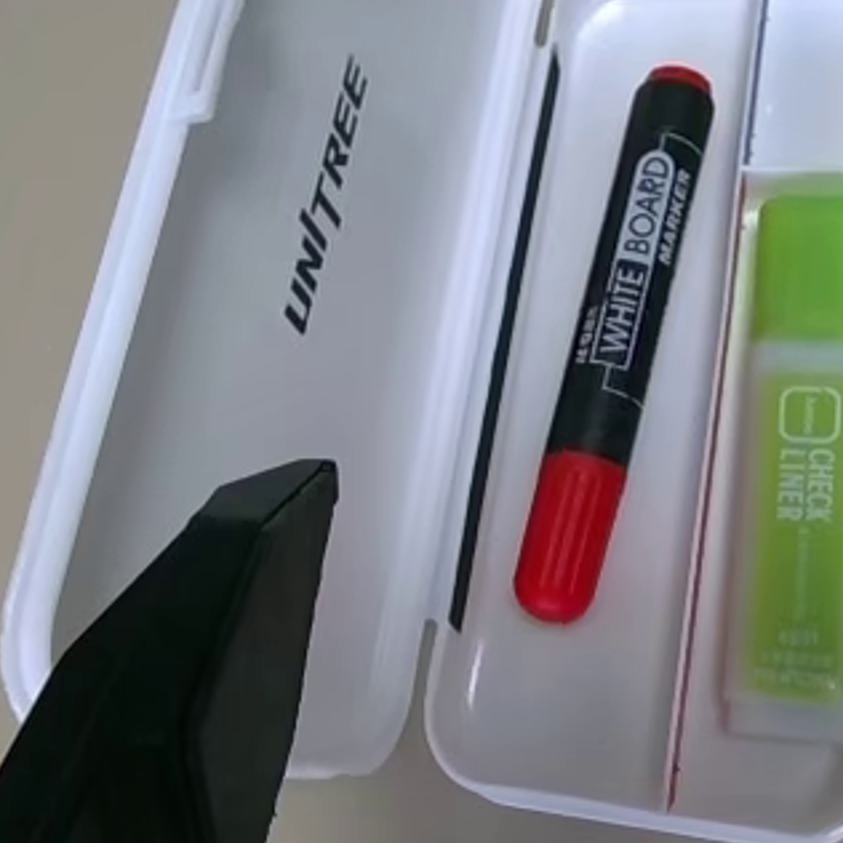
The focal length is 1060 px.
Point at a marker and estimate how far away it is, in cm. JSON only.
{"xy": [614, 372], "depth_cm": 21.6}
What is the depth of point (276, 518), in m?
0.10
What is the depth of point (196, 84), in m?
0.15
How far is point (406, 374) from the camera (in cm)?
21.3
